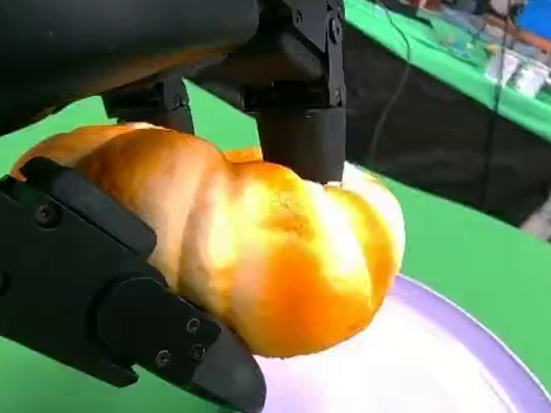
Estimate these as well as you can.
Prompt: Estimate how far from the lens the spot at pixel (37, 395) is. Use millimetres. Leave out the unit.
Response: 204

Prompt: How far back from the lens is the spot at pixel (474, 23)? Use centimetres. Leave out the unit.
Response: 153.5

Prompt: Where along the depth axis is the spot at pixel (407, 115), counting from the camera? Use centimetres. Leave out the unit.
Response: 94.6

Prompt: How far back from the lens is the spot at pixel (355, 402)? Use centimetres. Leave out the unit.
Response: 26.3

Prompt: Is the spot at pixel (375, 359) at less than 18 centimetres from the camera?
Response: No.

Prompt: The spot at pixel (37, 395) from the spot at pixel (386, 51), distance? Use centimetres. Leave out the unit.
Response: 84.1

